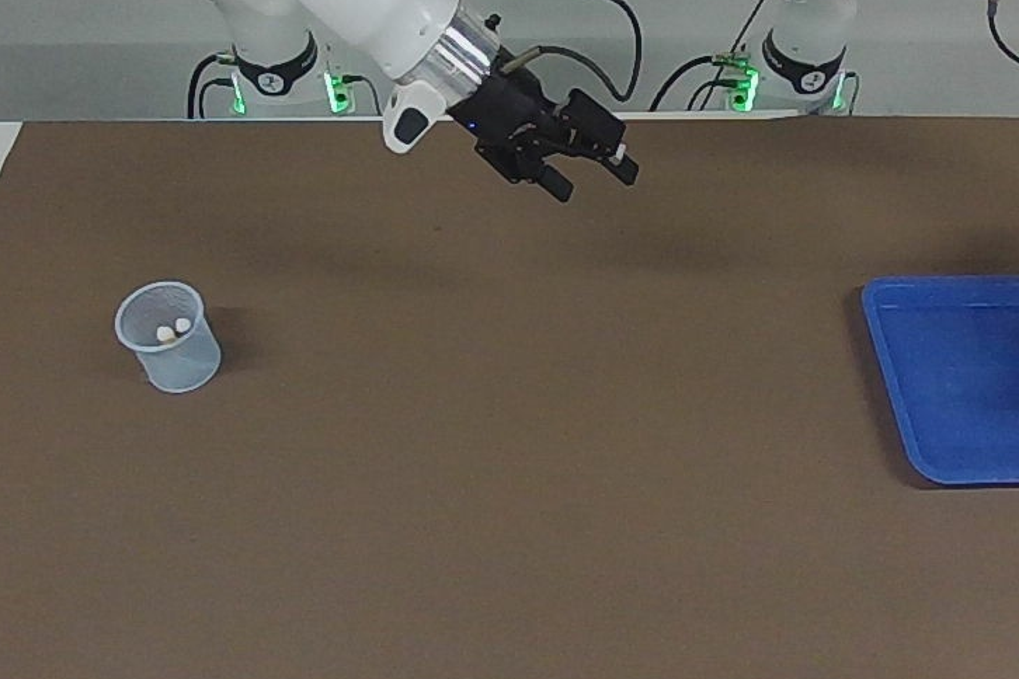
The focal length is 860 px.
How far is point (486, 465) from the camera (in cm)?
93.5
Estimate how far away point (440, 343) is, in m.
1.026
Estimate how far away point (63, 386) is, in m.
0.979
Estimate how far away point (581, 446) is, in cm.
95.1
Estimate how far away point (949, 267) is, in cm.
109.9
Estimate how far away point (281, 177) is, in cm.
117.3
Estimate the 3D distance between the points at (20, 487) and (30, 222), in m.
0.378
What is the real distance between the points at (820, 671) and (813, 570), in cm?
9.7
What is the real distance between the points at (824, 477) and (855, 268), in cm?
29.2
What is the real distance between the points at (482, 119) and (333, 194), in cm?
49.8
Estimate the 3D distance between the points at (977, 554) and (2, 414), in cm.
105.8
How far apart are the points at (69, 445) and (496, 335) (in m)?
0.483
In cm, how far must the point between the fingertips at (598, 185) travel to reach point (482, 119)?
14.8
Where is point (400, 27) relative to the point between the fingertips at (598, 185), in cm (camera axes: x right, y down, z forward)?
-16.1, -10.4, -15.6
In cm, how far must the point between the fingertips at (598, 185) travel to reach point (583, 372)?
27.1
